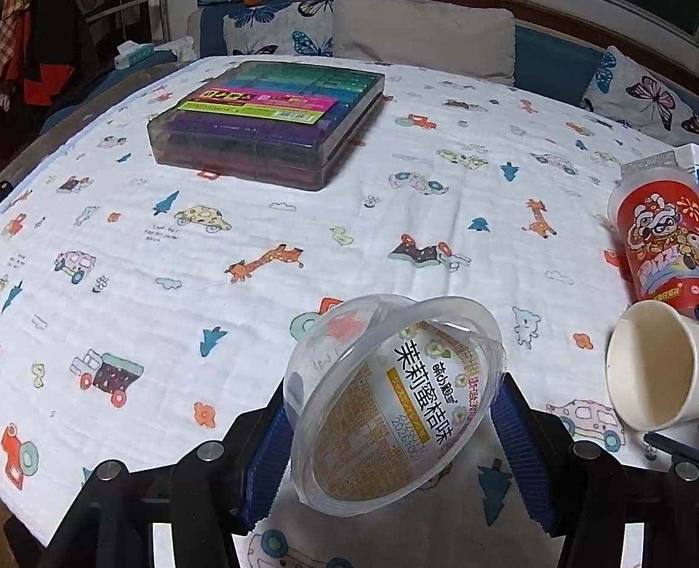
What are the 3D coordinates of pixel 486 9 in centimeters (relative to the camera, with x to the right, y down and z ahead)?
(40.7, -88.3, 88.5)

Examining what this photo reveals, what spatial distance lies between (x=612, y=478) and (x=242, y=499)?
7.8cm

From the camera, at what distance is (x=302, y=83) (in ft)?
1.125

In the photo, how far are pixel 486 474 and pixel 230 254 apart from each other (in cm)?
20.0

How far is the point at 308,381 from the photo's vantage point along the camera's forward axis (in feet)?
0.295

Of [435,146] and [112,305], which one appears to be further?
[435,146]

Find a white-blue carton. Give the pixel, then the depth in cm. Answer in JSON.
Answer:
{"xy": [698, 165], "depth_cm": 19.4}

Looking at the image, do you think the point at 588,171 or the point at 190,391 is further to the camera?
the point at 588,171

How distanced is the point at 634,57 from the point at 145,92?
1732 millimetres

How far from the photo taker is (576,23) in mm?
1019

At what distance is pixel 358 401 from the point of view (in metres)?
0.091

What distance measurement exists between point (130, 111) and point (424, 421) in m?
0.553

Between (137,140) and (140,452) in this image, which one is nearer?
(140,452)

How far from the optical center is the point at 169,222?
26.0cm

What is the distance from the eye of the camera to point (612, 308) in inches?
8.21

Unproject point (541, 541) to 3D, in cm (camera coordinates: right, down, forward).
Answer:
(8.3, 11.8, 12.1)

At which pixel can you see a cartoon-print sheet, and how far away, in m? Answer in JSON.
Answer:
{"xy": [337, 213], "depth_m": 0.271}

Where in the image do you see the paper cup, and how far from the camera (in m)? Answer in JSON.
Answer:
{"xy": [668, 364], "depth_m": 0.137}

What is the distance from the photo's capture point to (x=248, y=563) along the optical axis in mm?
120

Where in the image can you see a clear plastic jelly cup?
(391,406)

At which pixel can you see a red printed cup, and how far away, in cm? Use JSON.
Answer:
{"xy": [668, 237], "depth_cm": 17.4}

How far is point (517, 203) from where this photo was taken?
284 mm
